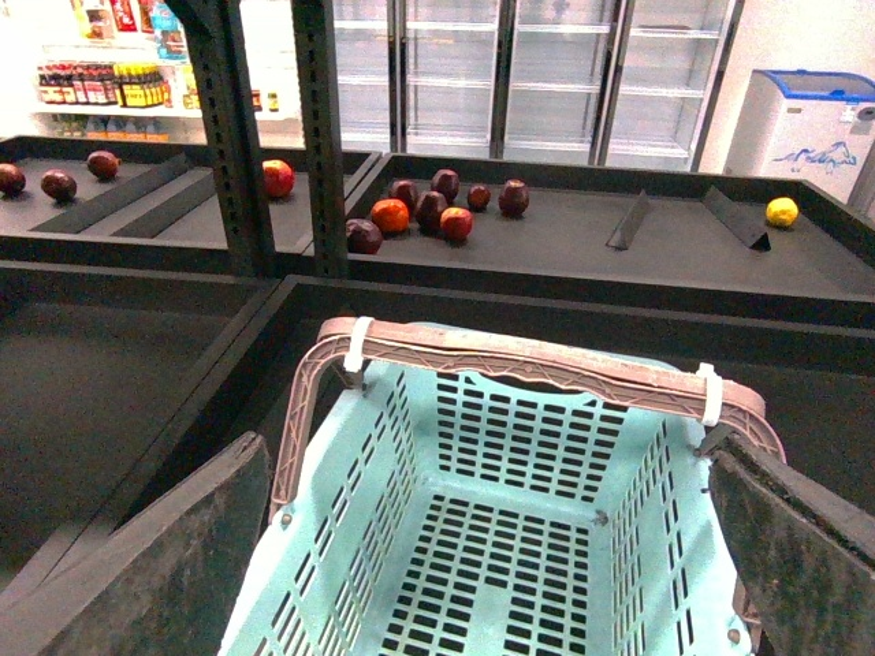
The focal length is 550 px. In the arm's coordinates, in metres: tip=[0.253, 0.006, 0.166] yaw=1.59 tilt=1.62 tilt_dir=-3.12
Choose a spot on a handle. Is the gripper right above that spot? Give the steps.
Handle: pixel (533, 358)
Going straight down, the gripper lands: below the image
Offset right in the image ≈ 0.048 m
Offset up in the image ≈ 0.182 m
Image right, in the arm's axes = (cos(yaw), sin(yaw)) = (cos(1.59), sin(1.59)) = (-0.019, 1.000)
Image up, in the arm's axes = (-sin(yaw), cos(yaw)) = (-1.000, -0.019)
Move = offset right × image right + offset up × image up = 0.048 × (-0.019, 1.000) + 0.182 × (-1.000, -0.019) = (-0.183, 0.045) m
Target = tip + move = (0.253, 0.006) + (-0.183, 0.045) = (0.070, 0.051) m
Distance to move = √((-0.183)² + 0.045²) = 0.188 m
Lined up (within 0.02 m)? 0.188 ≥ 0.02, so no
